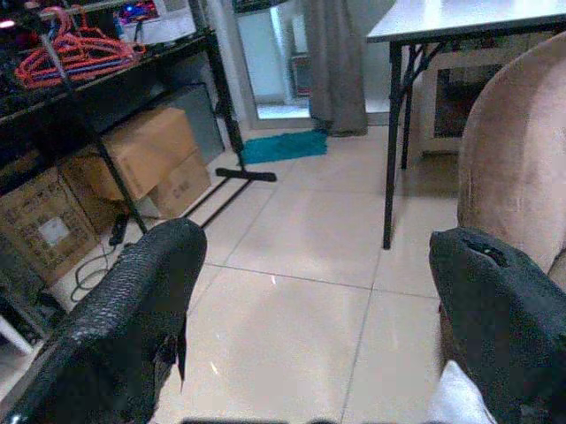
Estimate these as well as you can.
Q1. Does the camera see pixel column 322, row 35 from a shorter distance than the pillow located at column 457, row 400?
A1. No.

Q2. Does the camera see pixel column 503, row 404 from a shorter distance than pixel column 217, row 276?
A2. Yes.

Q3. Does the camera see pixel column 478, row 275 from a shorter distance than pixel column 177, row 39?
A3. Yes.

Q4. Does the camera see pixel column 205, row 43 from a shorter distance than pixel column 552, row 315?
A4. No.

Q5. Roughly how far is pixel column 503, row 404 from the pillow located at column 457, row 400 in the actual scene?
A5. 51.8 cm.

